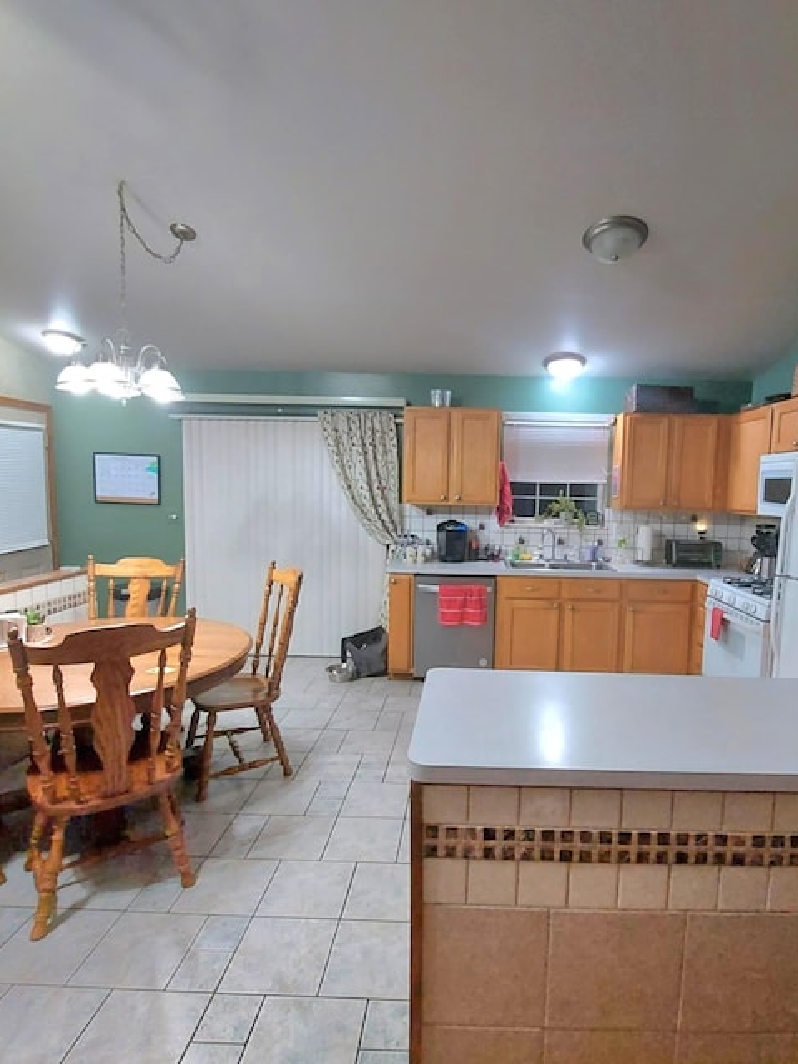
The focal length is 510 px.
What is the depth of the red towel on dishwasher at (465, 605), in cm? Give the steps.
Edge pixels: (437, 605), (488, 605)
Actual size ≈ 36.6 cm
Size in pixels = 488 - 437 = 51 px
Depth = focal length × actual size / size in pixels = 510 × 36.6 / 51 = 366.0 cm
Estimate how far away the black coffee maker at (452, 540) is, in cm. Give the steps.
Edge pixels: (452, 519), (452, 562)
Actual size ≈ 33.5 cm
Size in pixels = 562 - 519 = 43 px
Depth = focal length × actual size / size in pixels = 510 × 33.5 / 43 = 397.3 cm
